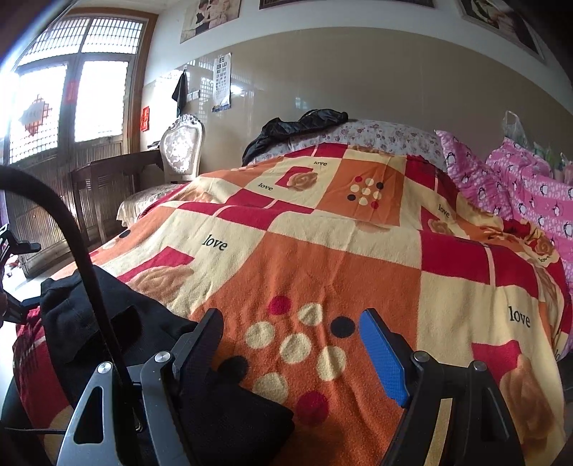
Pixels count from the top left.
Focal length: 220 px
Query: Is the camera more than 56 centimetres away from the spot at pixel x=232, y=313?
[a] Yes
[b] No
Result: b
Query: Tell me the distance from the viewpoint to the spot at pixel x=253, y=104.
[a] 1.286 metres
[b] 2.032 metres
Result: a
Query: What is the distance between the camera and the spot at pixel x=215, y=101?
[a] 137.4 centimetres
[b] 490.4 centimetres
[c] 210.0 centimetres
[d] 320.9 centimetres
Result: a
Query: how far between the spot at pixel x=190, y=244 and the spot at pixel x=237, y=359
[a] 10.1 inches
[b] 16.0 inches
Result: a
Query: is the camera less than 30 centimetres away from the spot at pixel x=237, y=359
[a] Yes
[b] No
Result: a
